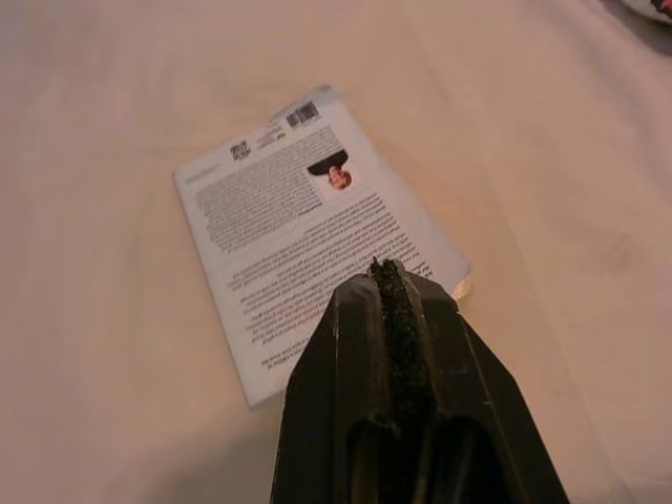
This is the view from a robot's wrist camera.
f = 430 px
Of the two, pixel (295, 375) and pixel (149, 397), the one nearest the camera is pixel (295, 375).
By my estimate, pixel (318, 248) is 10.6 inches from the camera.
The estimated distance from pixel (365, 380) to pixel (550, 38) is 15.4 inches.
